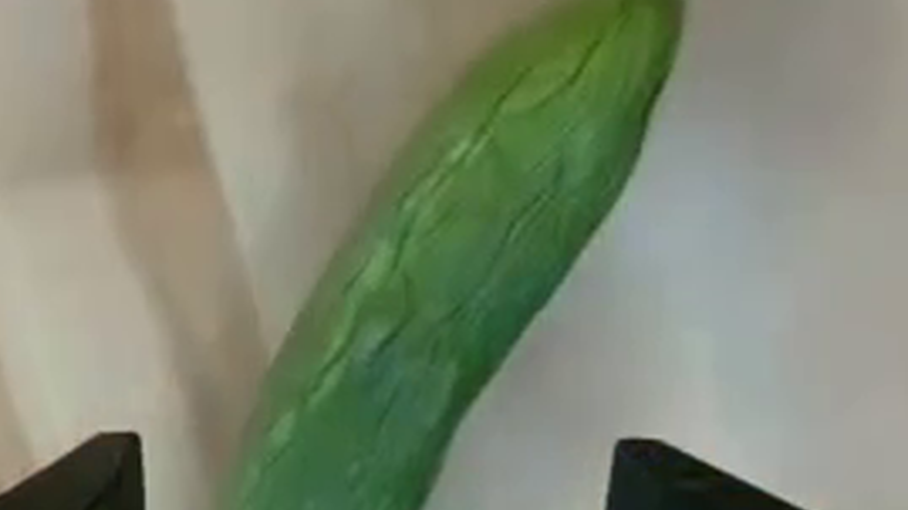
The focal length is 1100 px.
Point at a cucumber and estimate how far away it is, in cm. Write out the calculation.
Location: (433, 315)
Opposite edges: (333, 260), (500, 363)
Size in pixels = sqrt((500 - 333)^2 + (363 - 260)^2) = 196 px
Actual size ≈ 3.3 cm
Depth = focal length * actual size / size in pixels = 1100 * 3.3 / 196 = 18.5 cm
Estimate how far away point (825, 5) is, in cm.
18.3
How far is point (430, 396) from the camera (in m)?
0.186
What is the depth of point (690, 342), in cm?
20.9
